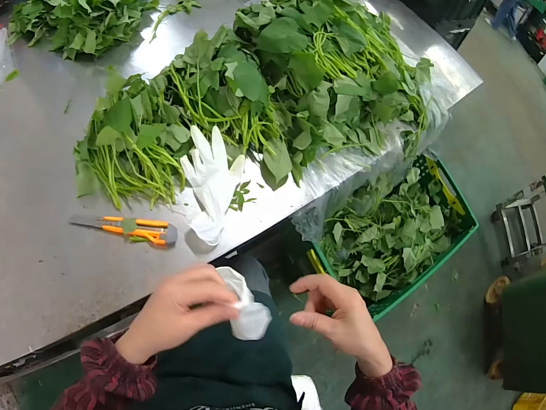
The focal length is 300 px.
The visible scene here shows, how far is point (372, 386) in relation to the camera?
12.45 inches

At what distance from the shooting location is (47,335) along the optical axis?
385 millimetres

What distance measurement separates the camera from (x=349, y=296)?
0.316 m

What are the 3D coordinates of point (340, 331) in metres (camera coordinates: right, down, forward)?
(0.079, 0.141, 0.311)

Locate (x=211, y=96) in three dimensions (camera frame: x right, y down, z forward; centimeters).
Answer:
(-11.0, -20.1, 52.6)

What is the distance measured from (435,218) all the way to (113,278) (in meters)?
0.954

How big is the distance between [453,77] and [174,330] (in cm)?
105.4

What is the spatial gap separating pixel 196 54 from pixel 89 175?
0.324 metres

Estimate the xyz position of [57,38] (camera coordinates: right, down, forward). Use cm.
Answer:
(-61.3, -49.2, 60.8)

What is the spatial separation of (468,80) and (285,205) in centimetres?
88.3

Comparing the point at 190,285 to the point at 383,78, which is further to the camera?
the point at 383,78

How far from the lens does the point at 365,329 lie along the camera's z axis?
1.024ft

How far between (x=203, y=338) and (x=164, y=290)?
285mm

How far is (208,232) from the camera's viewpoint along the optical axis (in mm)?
481

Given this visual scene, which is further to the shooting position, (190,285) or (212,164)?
(212,164)

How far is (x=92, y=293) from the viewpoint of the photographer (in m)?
0.432

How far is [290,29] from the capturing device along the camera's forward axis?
505mm

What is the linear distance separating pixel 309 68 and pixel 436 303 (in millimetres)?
1487

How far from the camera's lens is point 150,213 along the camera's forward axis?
1.637ft

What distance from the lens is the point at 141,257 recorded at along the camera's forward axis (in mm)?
474
